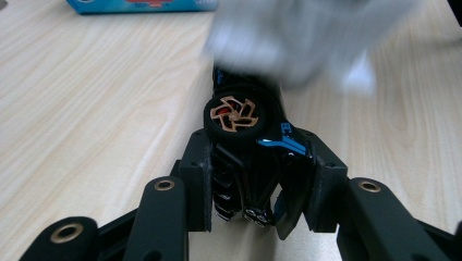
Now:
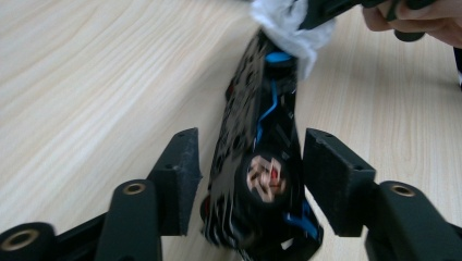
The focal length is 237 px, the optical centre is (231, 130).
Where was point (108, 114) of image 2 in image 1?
[43, 145]
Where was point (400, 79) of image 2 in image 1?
[381, 45]
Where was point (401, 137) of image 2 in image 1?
[390, 105]
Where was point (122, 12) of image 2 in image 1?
[72, 51]
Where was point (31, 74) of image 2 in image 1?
out of view
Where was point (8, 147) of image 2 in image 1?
out of view
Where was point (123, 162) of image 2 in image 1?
[50, 191]
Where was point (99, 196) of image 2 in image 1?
[18, 232]
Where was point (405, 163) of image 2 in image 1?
[400, 134]
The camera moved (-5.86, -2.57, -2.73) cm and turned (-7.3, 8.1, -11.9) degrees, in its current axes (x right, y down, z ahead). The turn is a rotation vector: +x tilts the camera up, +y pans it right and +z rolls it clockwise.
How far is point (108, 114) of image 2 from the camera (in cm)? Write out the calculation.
Match in image 1: (43, 145)
Lens distortion: small
Corrected for the turn = (43, 145) rotated by (7.3, -8.1, 11.9) degrees = (-17, 66)
Parallax in x = -17 - 108 = -125 px
Pixels from centre = -17 - 231 = -248 px
Depth = (focal length * move right - pixels from centre * move ahead) / parallax = (237 * (-5.86) - (-248) * (-2.73)) / (-125) = (-1388.82 - 677.04) / (-125) = -2065.86 / (-125) = 16.5 cm
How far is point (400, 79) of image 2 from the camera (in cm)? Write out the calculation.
Match in image 1: (381, 45)
Lens distortion: small
Corrected for the turn = (381, 45) rotated by (7.3, -8.1, 11.9) degrees = (360, 47)
Parallax in x = 360 - 400 = -40 px
Pixels from centre = 360 - 231 = 129 px
Depth = (focal length * move right - pixels from centre * move ahead) / parallax = (237 * (-5.86) - 129 * (-2.73)) / (-40) = (-1388.82 - (-352.17)) / (-40) = -1036.65 / (-40) = 25.9 cm
